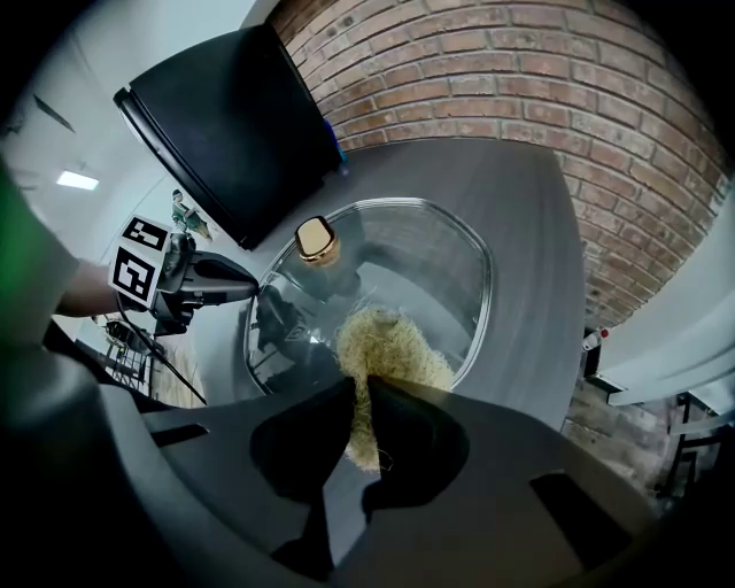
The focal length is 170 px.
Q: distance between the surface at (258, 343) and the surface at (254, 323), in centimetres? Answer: 3.5 centimetres
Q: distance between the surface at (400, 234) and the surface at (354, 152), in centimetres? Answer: 61.9 centimetres
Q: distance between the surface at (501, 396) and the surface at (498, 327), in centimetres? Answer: 5.1 centimetres
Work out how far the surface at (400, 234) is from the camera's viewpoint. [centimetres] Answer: 21.2 centimetres
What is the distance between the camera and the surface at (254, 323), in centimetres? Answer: 21.1 centimetres
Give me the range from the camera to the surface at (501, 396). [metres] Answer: 0.088 metres
